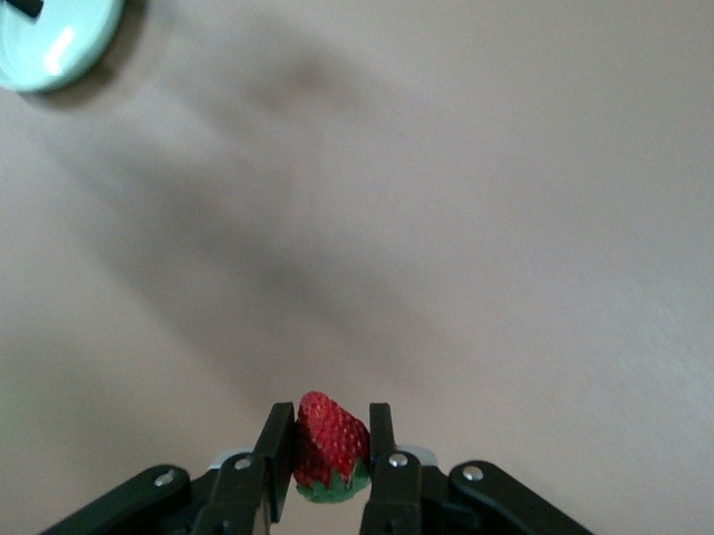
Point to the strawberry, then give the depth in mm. (326, 447), 145 mm
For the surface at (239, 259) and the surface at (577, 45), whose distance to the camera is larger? When the surface at (239, 259) and the surface at (577, 45) are compared by camera distance, the farther is the surface at (239, 259).
